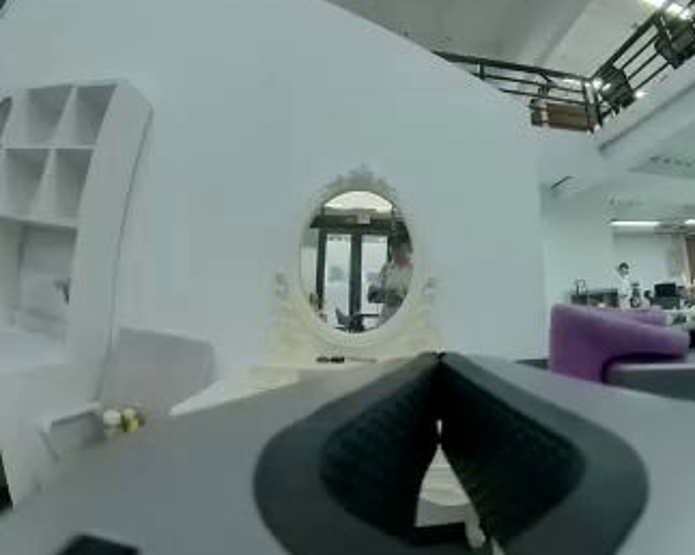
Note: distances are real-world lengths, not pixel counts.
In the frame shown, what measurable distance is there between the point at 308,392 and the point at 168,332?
147.3 centimetres

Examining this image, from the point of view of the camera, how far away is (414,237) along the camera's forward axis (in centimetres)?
127.9

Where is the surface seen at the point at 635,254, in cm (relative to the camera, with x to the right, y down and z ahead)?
(472.8, -11.1, 412.3)

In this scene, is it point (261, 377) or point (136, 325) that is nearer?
point (261, 377)

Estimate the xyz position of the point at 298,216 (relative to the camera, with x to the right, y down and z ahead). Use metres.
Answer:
(-0.205, -0.242, 1.328)

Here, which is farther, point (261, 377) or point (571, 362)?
point (261, 377)

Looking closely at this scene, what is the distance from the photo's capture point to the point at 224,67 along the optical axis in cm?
138.6

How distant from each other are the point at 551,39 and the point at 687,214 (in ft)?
12.22

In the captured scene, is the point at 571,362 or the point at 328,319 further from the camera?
the point at 328,319

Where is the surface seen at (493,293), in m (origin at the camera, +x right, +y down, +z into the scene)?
(0.591, 0.086, 1.264)

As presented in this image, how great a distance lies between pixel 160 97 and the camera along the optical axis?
1402mm

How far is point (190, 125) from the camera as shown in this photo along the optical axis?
1.39 m

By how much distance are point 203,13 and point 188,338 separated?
1.65m

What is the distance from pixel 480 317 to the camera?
126.0cm

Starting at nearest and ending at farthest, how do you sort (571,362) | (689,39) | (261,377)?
(571,362) → (261,377) → (689,39)

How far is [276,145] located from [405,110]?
60.2cm

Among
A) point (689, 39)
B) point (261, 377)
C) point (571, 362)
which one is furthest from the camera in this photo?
point (689, 39)

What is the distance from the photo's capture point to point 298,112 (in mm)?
1349

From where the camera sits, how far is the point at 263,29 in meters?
1.39

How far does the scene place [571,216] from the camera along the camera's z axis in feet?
13.23

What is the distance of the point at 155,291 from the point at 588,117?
4276 millimetres

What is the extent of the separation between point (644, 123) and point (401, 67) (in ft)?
8.47

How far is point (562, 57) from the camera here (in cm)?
340.7
